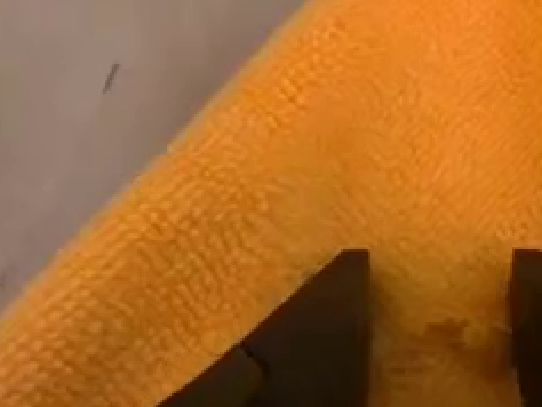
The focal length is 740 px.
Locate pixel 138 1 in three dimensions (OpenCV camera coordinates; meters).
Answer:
(-0.021, -0.034, 0.126)

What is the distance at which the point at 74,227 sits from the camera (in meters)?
0.116

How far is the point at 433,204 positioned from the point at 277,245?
2.5 cm

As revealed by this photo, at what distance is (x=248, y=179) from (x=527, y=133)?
4.5cm

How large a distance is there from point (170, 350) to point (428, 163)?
0.047 metres

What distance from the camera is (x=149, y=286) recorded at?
0.109 m

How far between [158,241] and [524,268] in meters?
0.051

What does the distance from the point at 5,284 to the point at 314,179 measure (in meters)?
0.047

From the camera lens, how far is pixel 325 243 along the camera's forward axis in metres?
0.112

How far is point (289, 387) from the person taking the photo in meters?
0.068

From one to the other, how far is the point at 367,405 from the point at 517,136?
0.158 ft

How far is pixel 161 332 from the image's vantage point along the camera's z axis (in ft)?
0.356

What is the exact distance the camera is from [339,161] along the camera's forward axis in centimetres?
11.5

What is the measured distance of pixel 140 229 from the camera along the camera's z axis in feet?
0.358

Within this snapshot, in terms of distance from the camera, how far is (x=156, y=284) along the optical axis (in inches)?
4.28

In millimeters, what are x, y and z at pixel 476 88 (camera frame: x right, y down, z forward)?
(34, -19, 118)

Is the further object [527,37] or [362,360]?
[527,37]

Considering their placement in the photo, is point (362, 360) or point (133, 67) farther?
point (133, 67)

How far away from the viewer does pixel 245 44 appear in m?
0.124

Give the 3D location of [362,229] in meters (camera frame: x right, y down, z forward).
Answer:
(0.014, 0.004, 0.113)

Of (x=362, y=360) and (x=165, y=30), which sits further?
(x=165, y=30)
